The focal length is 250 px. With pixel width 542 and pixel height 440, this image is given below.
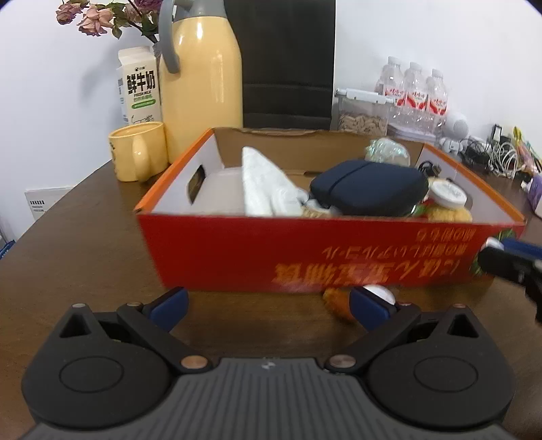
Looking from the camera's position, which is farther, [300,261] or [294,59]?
[294,59]

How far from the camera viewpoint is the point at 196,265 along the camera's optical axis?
0.162 meters

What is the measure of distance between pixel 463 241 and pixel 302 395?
0.569 ft

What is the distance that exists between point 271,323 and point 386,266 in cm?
8.8

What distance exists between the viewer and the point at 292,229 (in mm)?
142

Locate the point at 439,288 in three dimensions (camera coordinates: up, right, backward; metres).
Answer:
(-0.053, 0.147, -0.177)

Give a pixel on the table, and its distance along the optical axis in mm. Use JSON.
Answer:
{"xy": [84, 244], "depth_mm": 224}

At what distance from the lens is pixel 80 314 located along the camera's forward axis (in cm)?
7.1

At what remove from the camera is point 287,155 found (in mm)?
346

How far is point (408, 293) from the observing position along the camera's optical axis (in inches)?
6.91

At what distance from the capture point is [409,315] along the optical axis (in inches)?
3.17

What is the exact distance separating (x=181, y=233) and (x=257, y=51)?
0.432 meters

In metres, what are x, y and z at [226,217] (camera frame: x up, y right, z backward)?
(0.005, -0.023, -0.138)

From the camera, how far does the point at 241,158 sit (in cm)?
34.8

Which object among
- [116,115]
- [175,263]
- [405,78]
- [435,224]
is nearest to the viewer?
[435,224]

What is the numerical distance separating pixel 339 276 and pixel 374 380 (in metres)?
0.121

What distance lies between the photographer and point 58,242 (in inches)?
8.80

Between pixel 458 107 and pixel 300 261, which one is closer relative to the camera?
pixel 300 261
